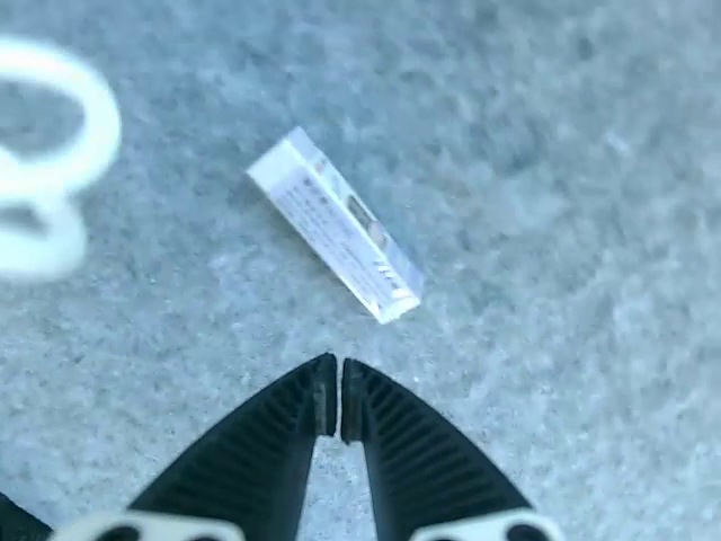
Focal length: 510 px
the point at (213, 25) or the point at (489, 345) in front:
The point at (213, 25).
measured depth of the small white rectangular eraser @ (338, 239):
14.5cm.
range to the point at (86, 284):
17.2cm.
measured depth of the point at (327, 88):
14.0cm.
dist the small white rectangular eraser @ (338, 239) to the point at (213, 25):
6.5cm.
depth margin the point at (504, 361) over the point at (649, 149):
3.4cm.
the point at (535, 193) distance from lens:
15.2cm.
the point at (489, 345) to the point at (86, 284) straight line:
13.9cm.
